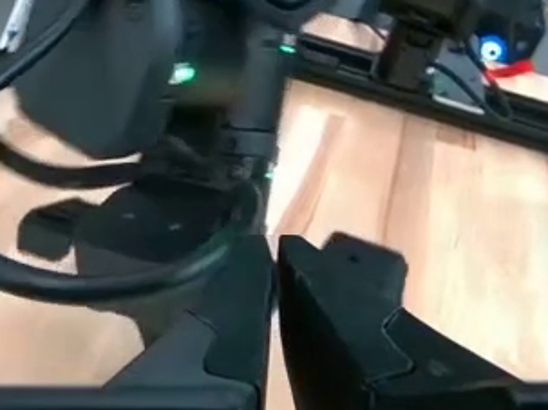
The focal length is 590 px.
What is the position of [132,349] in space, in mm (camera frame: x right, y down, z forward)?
(-81, 82, 336)

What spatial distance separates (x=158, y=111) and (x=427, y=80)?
1.558 ft

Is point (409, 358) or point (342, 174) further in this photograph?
point (342, 174)

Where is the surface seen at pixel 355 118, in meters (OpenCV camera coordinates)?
(0.078, -0.085, 0.574)

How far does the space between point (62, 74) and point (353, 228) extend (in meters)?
0.305

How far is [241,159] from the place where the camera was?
246 millimetres

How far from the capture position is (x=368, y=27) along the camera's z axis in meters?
0.728

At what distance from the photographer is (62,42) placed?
18.1cm

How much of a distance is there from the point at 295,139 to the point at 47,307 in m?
0.267

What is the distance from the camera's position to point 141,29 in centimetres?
17.3

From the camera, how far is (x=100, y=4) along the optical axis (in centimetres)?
17.6

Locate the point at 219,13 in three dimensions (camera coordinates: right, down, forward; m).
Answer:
(-0.019, -0.068, 0.204)

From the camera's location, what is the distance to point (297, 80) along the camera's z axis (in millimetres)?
609

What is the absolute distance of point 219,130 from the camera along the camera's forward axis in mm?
237

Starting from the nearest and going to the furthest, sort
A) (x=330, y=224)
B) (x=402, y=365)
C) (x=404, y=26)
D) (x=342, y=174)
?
(x=402, y=365)
(x=330, y=224)
(x=342, y=174)
(x=404, y=26)

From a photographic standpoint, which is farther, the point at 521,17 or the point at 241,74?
the point at 521,17

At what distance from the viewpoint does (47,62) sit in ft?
0.603

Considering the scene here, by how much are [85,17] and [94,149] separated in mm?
42

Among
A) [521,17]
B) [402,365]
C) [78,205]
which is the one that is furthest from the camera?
[521,17]

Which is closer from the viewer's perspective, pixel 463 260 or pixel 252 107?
pixel 252 107

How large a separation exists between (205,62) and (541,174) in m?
0.453

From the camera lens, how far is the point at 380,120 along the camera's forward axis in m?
0.580

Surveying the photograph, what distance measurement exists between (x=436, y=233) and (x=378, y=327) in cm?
41.2
